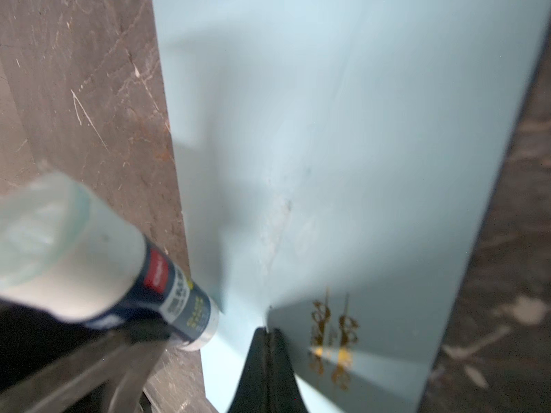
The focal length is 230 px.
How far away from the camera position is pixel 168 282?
0.072 m

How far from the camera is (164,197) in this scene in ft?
0.421

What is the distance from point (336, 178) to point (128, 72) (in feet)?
0.400

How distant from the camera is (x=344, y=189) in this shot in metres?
0.061

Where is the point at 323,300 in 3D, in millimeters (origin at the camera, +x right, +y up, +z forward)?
(15, -28, 75)

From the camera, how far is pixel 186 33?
0.273 ft

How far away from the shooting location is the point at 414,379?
0.063 m

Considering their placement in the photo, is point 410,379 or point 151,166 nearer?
point 410,379

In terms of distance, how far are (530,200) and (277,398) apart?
0.068 meters

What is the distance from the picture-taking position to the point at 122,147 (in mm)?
146

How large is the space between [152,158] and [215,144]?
57mm

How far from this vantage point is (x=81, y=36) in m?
0.141

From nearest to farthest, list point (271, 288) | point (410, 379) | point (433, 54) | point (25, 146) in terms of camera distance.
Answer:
point (433, 54) → point (410, 379) → point (271, 288) → point (25, 146)

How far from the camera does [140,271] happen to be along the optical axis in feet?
0.196

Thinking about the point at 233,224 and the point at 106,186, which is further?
the point at 106,186

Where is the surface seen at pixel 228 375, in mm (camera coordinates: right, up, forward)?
(-27, -92, 133)

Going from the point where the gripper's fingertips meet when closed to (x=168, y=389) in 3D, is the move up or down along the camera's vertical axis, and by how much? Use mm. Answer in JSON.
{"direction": "down", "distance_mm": 119}

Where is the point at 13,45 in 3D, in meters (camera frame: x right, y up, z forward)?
(-0.313, 0.181, 0.268)

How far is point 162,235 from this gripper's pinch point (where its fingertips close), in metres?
0.089

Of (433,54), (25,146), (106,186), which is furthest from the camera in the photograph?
(25,146)

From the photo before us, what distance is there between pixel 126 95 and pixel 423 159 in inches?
5.68

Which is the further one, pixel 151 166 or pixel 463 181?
pixel 151 166

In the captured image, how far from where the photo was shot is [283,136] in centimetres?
6.8

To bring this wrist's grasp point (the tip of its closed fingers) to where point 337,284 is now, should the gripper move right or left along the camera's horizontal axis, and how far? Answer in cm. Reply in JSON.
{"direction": "right", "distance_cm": 2.2}

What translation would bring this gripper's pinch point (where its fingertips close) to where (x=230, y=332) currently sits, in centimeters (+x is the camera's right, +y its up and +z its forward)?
(-2.0, -1.0, 2.4)
